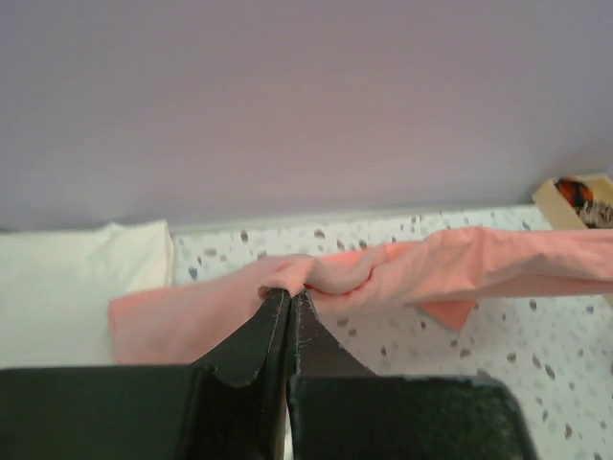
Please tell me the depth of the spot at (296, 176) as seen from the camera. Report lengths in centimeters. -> 59.9cm.
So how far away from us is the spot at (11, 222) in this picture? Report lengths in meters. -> 0.544m.
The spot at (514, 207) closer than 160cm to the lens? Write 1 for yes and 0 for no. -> 1
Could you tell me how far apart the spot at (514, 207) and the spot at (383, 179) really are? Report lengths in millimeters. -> 320mm.
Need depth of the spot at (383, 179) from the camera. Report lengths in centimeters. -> 65.2cm.
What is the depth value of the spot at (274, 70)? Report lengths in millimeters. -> 445mm.
